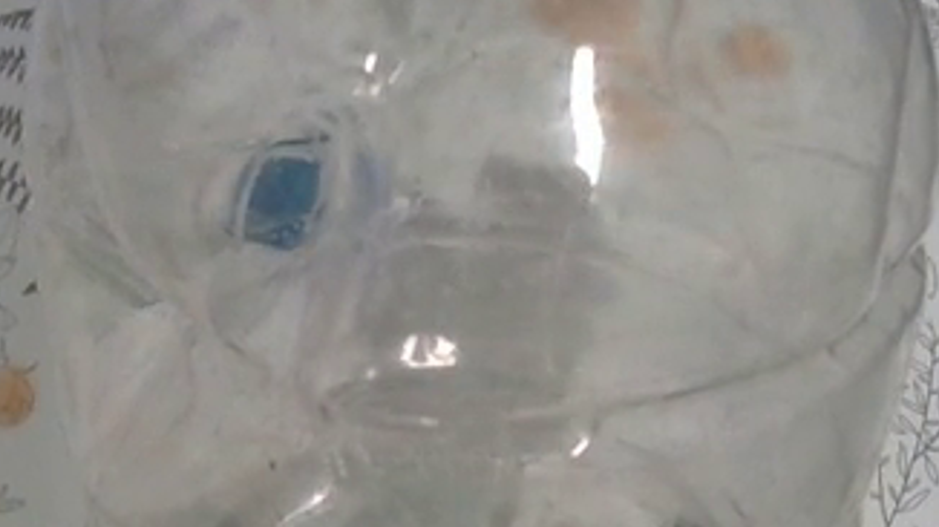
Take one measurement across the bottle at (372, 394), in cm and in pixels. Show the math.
Physical size ≈ 24.2 cm
Opposite edges: (64, 394), (894, 394)
Size in the image = 894 − 64 = 830 px
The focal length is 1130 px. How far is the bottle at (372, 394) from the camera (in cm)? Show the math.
Distance from the camera = focal length × physical size ÷ size in the image = 1130 × 24.2 ÷ 830 = 32.9 cm
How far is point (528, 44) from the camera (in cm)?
34.4
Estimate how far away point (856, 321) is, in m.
0.317
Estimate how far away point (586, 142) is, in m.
0.336
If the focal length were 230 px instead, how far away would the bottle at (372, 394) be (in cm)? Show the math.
Distance from the camera = focal length × physical size ÷ size in the image = 230 × 24.2 ÷ 830 = 6.7 cm
